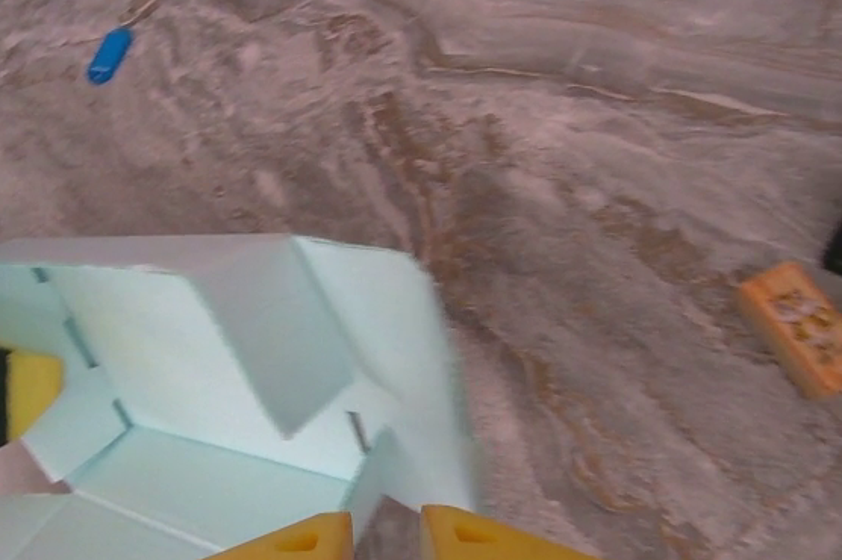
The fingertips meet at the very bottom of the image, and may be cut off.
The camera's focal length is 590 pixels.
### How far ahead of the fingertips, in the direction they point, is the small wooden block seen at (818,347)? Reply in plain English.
Along the gripper's pointing direction, the small wooden block seen at (818,347) lies ahead of the fingertips by 16.0 centimetres.

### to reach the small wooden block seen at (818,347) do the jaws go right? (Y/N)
Y

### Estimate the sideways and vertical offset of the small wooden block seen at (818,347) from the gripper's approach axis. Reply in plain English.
To line the gripper up with the small wooden block seen at (818,347) in its own frame, it should move 19.5 centimetres right and 5.3 centimetres down.

